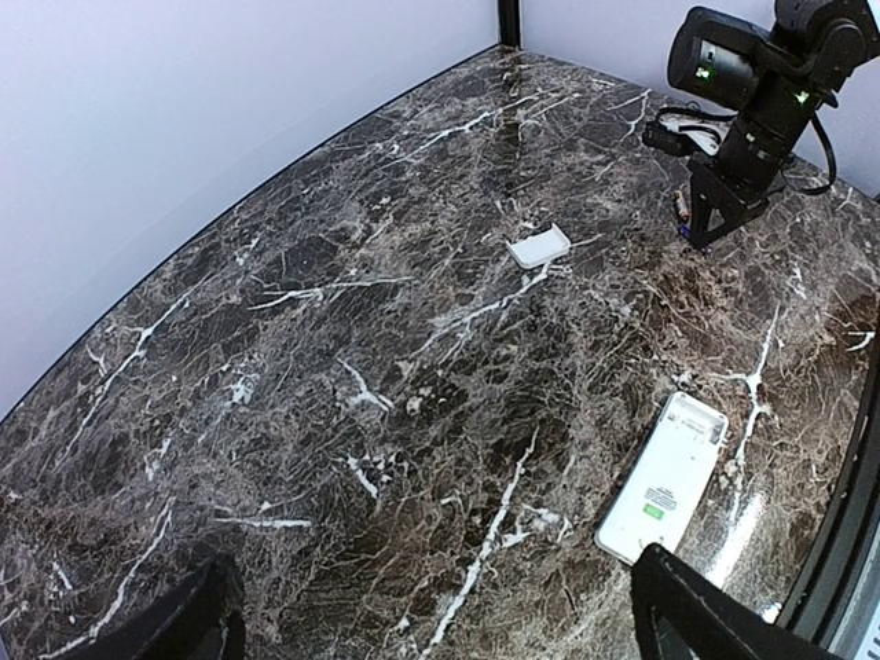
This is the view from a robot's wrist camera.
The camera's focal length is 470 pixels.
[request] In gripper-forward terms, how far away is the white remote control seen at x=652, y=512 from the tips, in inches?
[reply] 5.7
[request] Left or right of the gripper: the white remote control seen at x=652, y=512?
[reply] right
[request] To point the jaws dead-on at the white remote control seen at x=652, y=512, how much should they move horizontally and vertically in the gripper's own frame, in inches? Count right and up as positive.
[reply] (5.9, -5.4)
